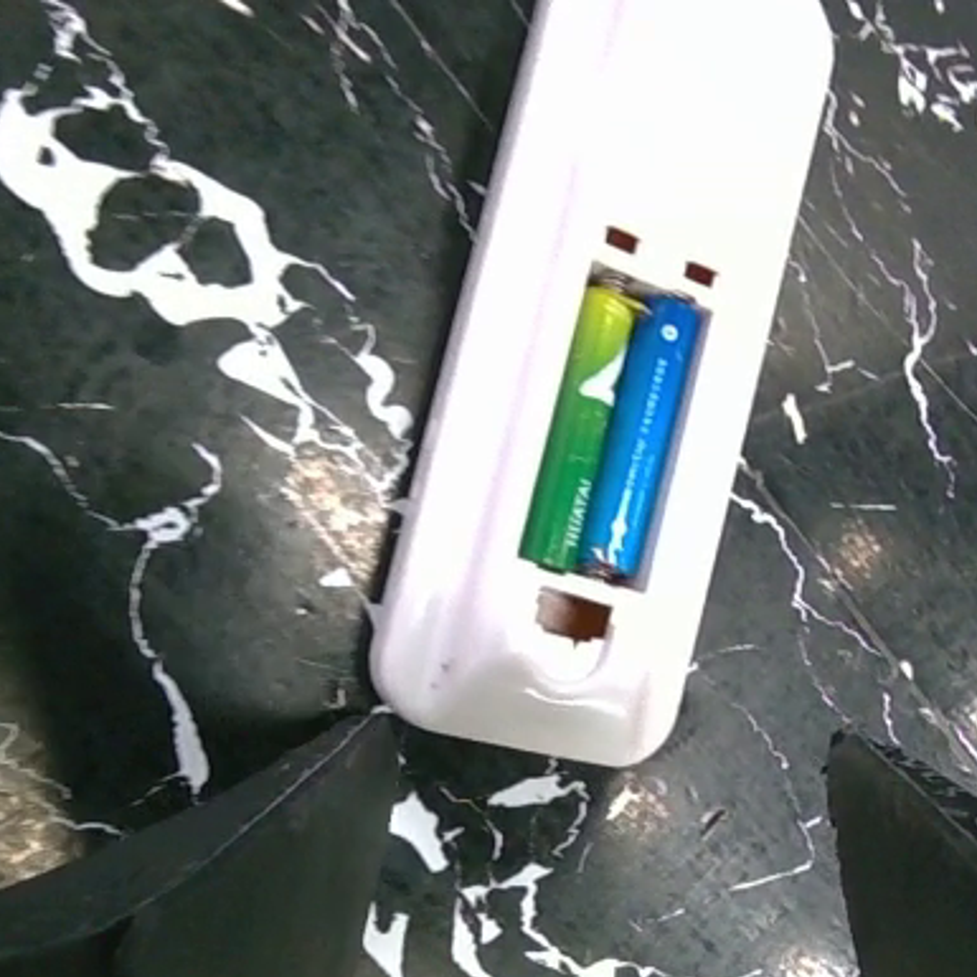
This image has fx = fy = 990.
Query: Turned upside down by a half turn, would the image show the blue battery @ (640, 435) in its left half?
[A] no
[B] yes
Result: B
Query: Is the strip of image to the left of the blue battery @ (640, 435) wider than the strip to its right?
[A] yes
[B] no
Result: A
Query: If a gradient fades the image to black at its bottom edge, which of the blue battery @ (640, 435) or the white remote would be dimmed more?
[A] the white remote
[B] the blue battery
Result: B
